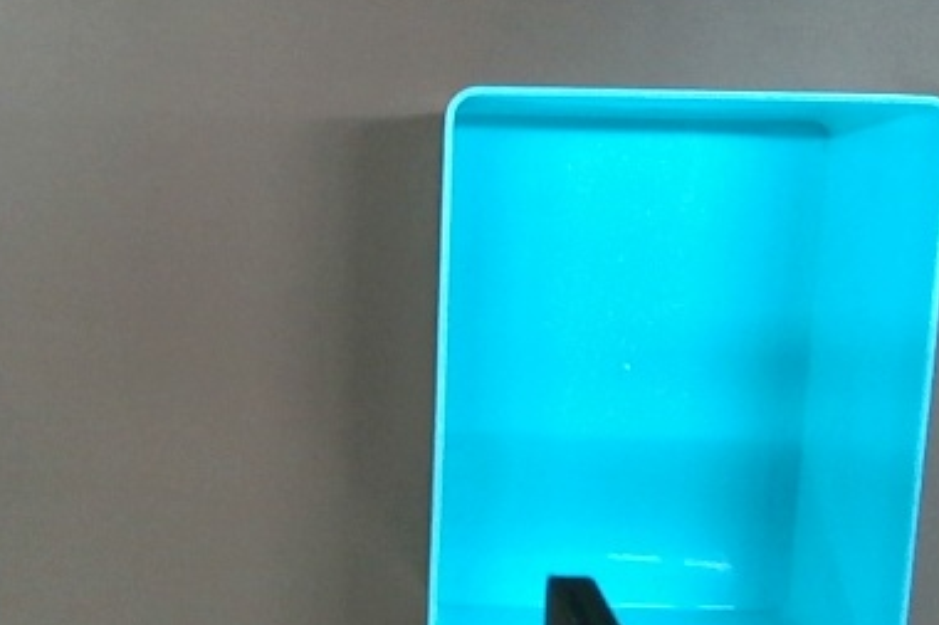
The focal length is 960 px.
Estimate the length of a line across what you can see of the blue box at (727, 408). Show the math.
Real span ≈ 25.2 cm
Edges: (438, 400), (924, 415)
Span in pixels = √((924 − 438)² + (415 − 400)²) = 486 px
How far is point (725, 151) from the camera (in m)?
0.55
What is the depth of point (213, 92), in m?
0.55
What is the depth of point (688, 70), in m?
0.54
